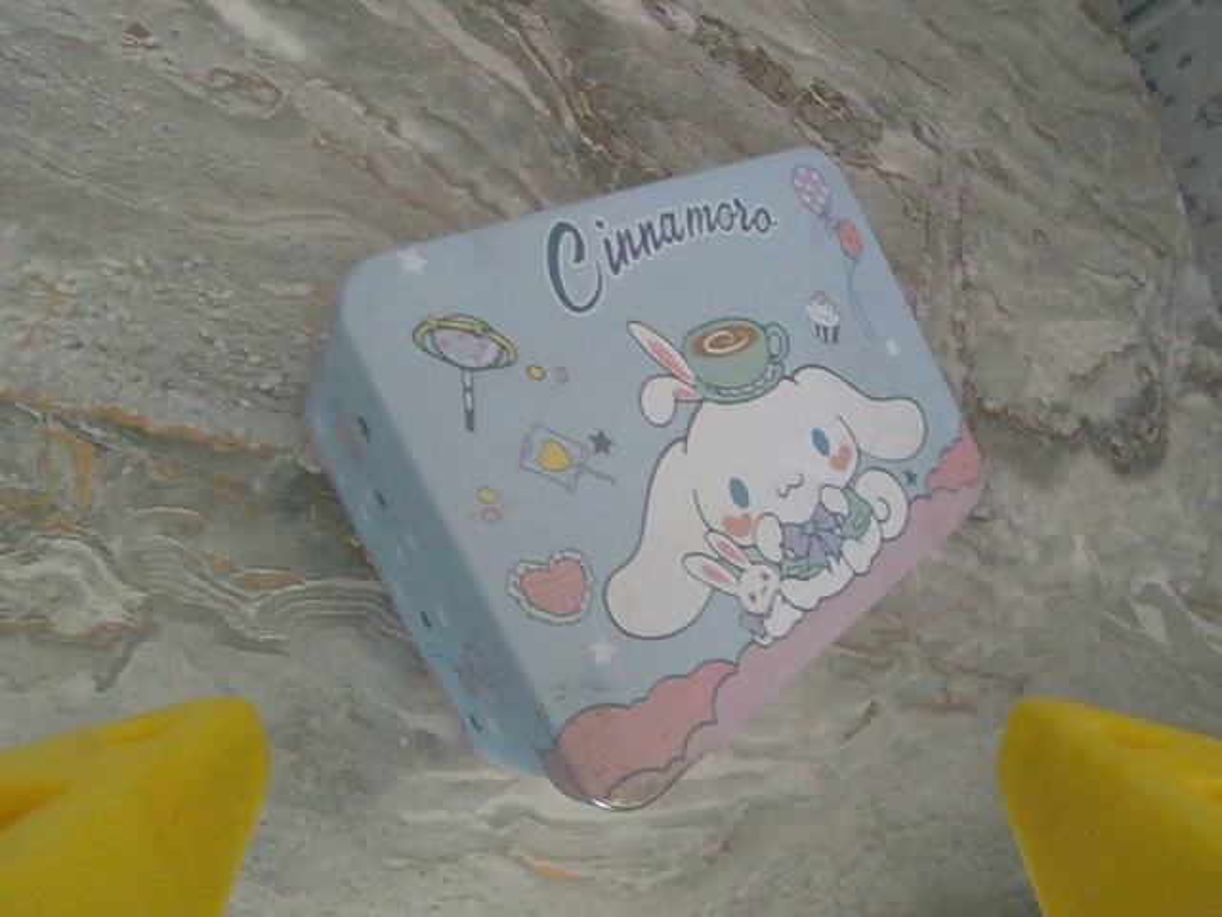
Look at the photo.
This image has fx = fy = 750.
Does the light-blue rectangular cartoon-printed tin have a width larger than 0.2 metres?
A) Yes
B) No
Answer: B
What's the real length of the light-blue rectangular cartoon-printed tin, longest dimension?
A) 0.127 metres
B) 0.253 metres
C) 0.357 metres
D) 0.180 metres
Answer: D
